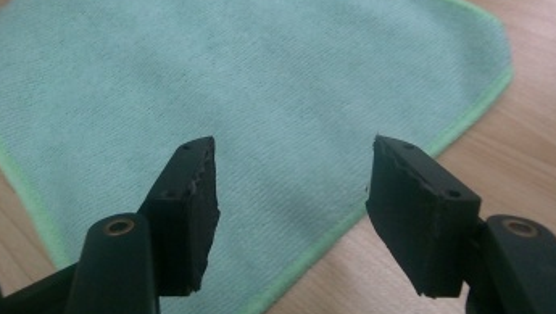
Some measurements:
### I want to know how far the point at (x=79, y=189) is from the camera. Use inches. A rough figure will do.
7 inches

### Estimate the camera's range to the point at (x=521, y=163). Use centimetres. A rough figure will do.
17 centimetres

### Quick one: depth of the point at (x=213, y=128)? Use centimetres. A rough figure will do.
18 centimetres

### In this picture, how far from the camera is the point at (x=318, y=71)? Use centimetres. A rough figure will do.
19 centimetres

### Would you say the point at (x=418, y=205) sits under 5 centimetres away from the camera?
No

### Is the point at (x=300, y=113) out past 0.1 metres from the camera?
Yes

